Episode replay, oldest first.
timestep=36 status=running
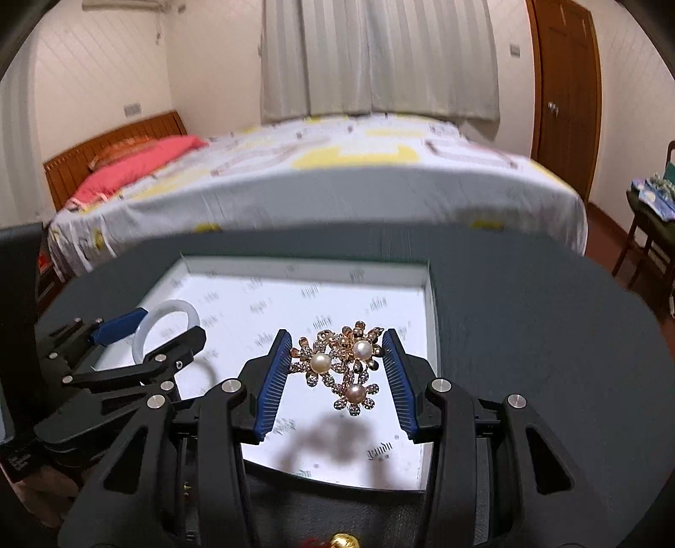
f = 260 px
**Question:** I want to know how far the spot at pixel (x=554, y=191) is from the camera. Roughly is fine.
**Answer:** 358 mm from the camera.

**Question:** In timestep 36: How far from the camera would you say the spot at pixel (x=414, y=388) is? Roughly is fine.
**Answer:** The depth is 77 mm.

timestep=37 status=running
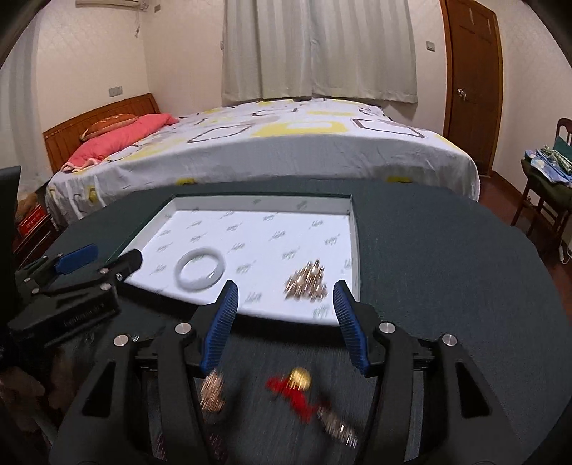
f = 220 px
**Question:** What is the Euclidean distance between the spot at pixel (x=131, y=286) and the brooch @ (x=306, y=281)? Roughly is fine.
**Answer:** 207 mm

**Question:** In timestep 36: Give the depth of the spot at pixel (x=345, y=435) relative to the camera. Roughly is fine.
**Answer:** The camera is 158 mm from the spot at pixel (x=345, y=435).

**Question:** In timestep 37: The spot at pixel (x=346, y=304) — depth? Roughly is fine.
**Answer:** The depth is 96 mm.

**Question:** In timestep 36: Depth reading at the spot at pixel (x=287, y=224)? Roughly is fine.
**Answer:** Somewhere near 480 mm.

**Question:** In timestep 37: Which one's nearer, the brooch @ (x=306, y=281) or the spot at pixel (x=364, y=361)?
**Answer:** Should be the spot at pixel (x=364, y=361).

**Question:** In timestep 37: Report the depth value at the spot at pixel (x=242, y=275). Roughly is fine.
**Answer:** 254 mm or so.

